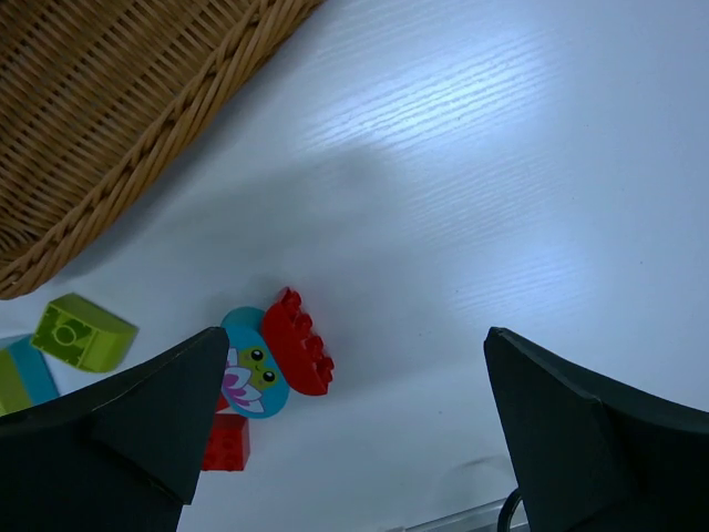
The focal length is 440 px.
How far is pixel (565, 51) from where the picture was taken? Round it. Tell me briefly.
24 centimeters from the camera.
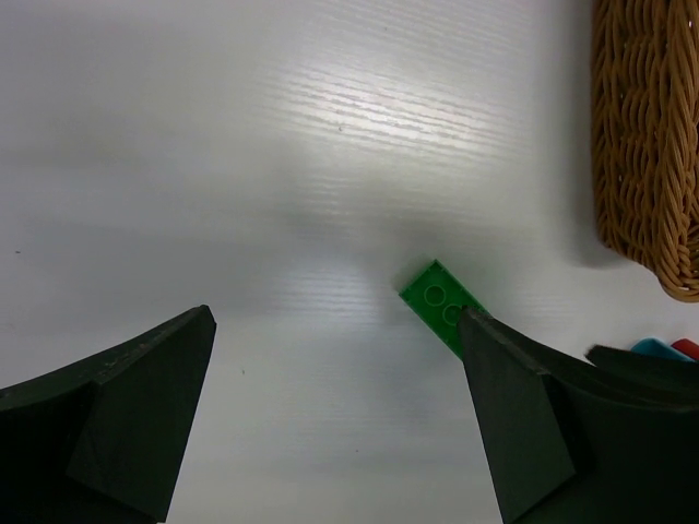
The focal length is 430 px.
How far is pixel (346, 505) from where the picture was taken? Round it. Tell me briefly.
32 centimeters from the camera.
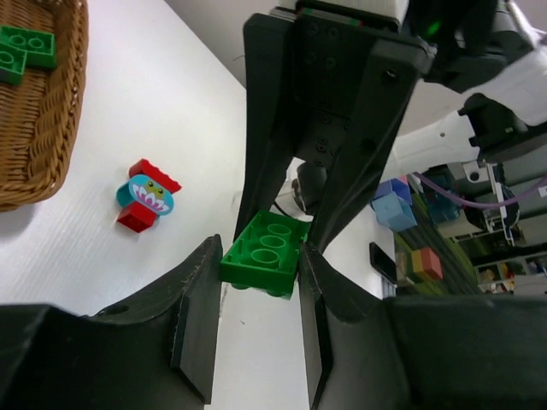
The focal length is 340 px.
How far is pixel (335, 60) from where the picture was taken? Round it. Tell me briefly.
16 centimeters from the camera.
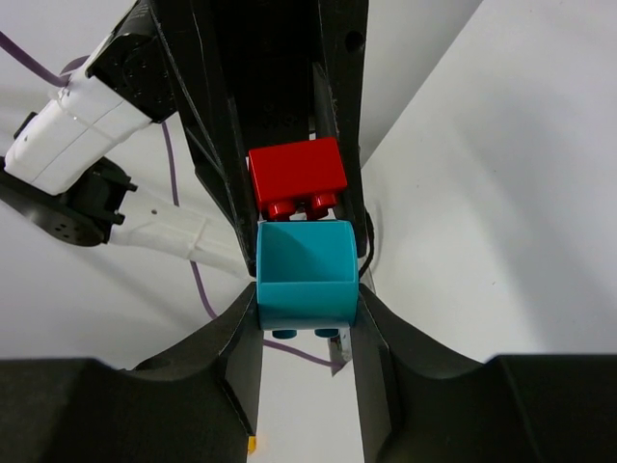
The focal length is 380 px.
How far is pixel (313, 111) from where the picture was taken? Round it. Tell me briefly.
19 centimeters from the camera.
